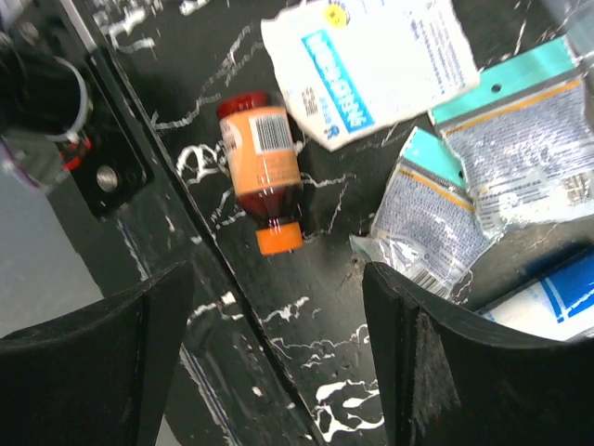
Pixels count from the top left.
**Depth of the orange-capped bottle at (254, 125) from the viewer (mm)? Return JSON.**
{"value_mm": 217}

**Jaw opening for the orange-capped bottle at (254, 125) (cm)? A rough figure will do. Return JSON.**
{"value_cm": 4}

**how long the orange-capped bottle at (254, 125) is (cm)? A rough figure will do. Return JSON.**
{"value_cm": 10}

